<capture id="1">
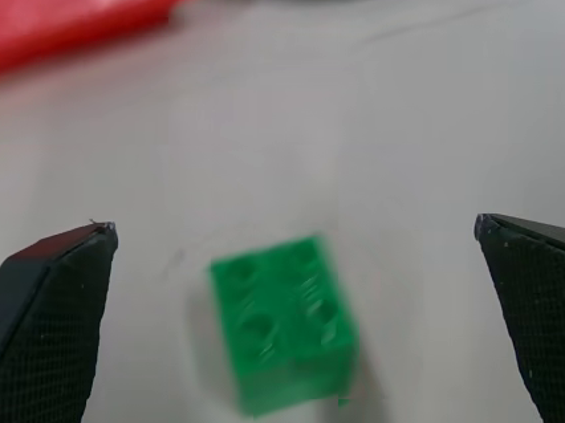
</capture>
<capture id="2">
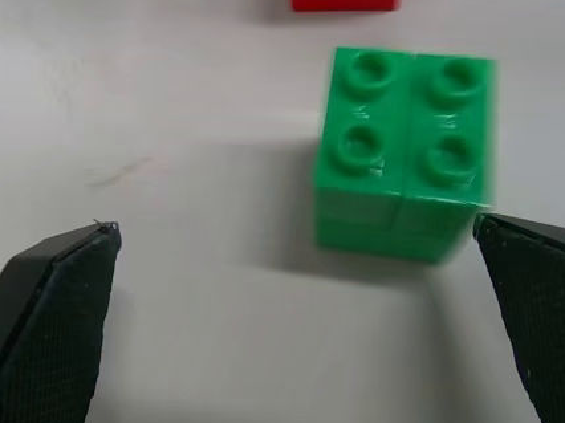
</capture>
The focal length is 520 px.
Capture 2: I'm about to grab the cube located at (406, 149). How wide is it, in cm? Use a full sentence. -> The true width of the cube located at (406, 149) is 3.3 cm.
